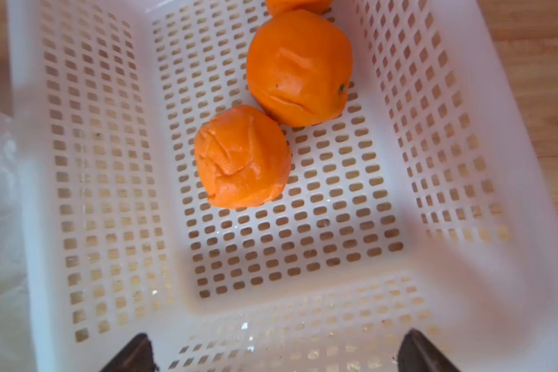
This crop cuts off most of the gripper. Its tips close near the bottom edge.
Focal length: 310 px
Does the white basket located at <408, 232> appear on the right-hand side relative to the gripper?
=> yes
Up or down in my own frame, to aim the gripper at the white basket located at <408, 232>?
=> Down.
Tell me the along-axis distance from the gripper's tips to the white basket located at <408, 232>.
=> Roughly 12 cm.
